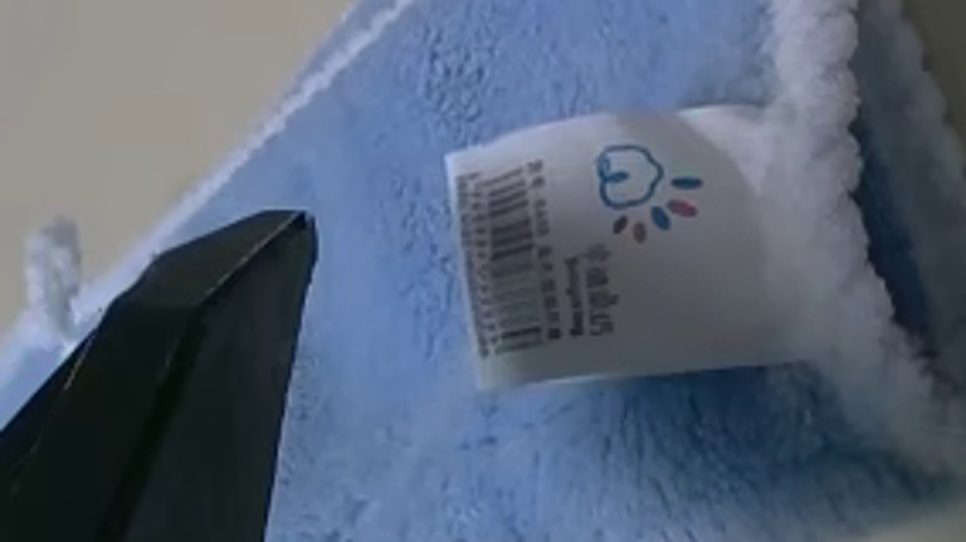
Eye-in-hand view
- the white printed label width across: 0.025m
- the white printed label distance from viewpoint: 0.107m
